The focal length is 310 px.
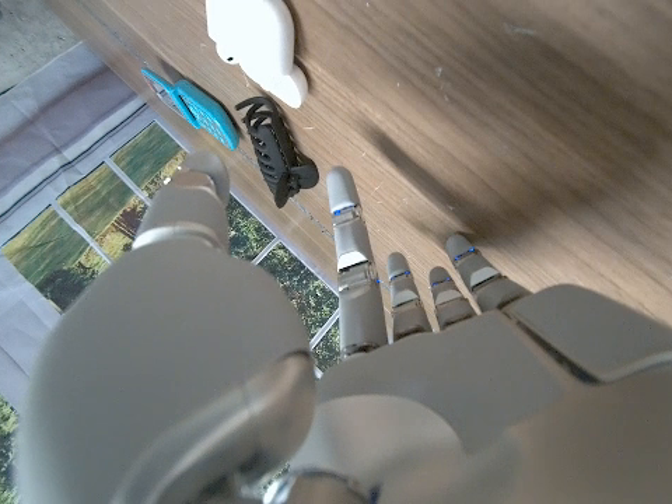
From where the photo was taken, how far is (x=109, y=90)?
79.2 centimetres

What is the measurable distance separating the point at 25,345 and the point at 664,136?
90.9 centimetres

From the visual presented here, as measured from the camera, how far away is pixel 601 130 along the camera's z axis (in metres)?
0.089

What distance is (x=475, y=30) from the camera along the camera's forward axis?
9.9 centimetres

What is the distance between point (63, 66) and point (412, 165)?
3.241 feet

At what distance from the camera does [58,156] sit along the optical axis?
0.751 metres

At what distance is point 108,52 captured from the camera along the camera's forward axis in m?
0.660

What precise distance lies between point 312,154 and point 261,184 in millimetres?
250

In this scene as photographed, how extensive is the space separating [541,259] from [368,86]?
11.8cm

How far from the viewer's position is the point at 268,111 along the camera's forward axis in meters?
0.250

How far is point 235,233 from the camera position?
0.693 metres

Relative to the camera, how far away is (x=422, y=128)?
14.8 centimetres

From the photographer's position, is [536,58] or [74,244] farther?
[74,244]

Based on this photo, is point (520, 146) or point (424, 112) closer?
point (520, 146)

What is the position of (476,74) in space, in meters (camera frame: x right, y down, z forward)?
(0.051, -0.059, 0.108)

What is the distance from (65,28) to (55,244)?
503 millimetres

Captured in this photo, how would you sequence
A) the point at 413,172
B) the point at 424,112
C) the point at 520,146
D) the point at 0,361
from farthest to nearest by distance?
the point at 0,361
the point at 413,172
the point at 424,112
the point at 520,146

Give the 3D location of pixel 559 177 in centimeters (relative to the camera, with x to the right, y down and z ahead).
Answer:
(8.4, -2.6, 11.0)

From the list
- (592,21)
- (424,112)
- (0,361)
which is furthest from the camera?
(0,361)

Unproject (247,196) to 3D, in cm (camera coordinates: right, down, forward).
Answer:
(-17.8, -10.4, 66.6)

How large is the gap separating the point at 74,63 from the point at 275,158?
0.848 metres

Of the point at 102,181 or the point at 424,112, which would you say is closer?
the point at 424,112

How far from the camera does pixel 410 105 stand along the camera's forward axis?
144 millimetres
